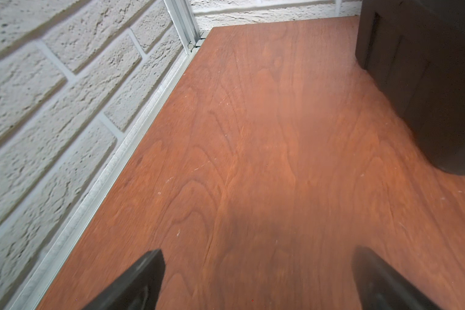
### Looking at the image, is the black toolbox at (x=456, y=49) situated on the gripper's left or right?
Right.

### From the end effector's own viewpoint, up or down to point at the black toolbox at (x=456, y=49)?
Up.

